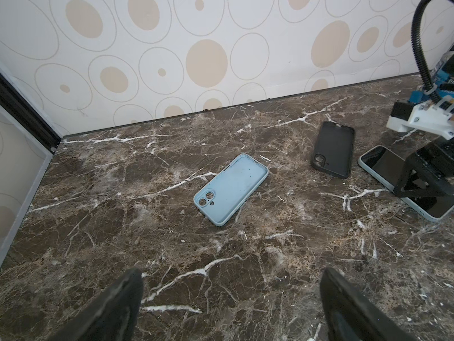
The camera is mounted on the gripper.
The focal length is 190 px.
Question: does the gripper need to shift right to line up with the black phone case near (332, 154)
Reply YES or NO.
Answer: YES

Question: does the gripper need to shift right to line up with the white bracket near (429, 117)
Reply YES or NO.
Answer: YES

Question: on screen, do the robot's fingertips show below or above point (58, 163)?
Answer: below

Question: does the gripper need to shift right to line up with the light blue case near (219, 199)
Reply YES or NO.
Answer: NO

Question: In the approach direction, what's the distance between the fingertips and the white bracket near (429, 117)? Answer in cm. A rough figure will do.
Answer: 23 cm

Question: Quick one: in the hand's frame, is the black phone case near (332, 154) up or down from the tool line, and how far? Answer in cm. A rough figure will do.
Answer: down by 6 cm

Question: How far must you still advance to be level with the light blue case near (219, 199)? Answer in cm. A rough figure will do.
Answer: 23 cm

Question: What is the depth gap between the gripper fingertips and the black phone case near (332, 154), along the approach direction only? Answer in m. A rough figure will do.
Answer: 0.31 m

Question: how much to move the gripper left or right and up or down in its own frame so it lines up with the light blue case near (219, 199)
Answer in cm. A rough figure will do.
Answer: left by 2 cm, down by 12 cm

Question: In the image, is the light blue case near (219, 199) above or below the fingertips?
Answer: above

